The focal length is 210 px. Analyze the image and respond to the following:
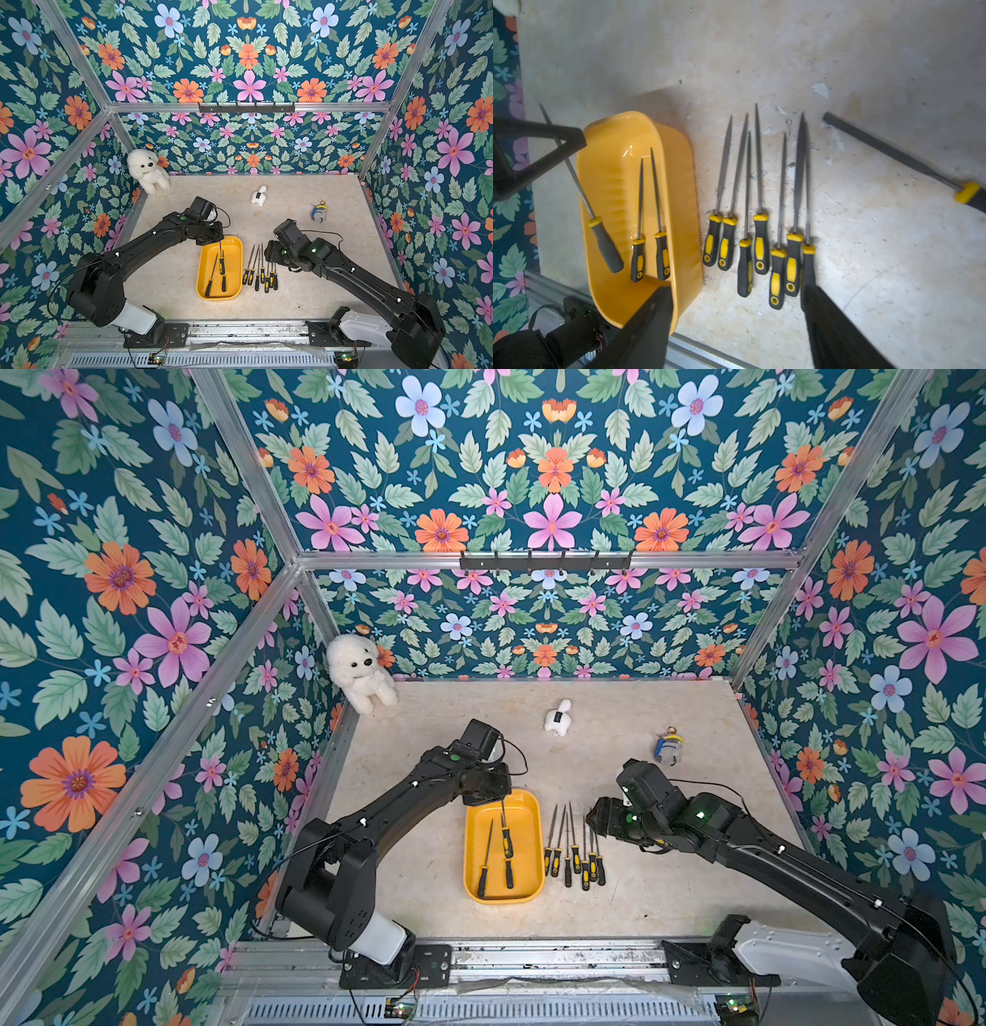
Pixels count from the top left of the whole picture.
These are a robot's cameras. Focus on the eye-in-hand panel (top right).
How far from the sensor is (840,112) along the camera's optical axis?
0.650 ft

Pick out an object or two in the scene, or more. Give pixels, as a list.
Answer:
- lone file (983, 201)

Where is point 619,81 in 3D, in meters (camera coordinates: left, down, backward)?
(0.192, -0.154, -0.317)

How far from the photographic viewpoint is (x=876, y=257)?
0.646 ft

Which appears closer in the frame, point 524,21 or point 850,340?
point 850,340

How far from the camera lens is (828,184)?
0.208 meters

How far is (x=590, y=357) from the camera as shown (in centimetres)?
40.8

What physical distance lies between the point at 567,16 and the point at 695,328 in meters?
0.551

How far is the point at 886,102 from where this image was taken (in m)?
0.184

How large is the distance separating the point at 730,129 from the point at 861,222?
16.2 centimetres

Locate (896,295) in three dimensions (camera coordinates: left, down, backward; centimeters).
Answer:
(-13.9, 9.2, -19.4)

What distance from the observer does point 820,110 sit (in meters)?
0.205

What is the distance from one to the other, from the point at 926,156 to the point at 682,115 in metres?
0.255

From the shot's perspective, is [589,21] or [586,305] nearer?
[589,21]

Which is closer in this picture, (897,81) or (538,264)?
(897,81)

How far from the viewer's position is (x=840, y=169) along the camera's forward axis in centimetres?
20.2

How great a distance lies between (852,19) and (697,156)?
201mm

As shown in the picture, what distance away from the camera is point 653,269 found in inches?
12.37
